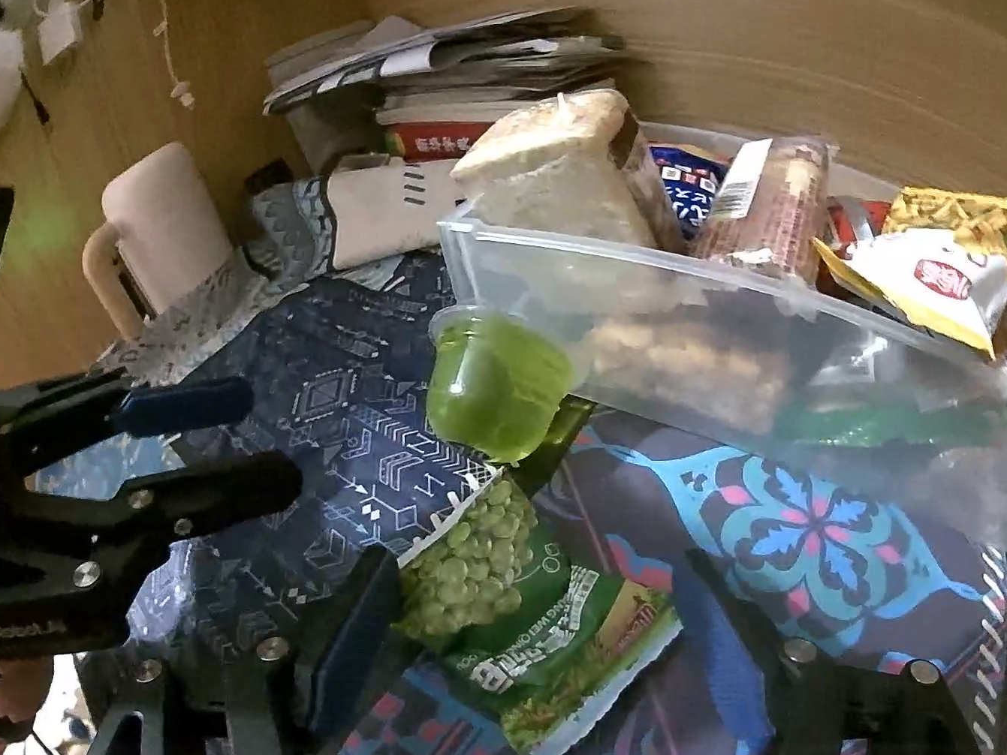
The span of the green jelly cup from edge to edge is 4 cm.
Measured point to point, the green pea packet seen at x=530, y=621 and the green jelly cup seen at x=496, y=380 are 7 cm apart.
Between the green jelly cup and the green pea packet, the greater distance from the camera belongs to the green jelly cup.
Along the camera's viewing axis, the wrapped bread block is 11 cm out.
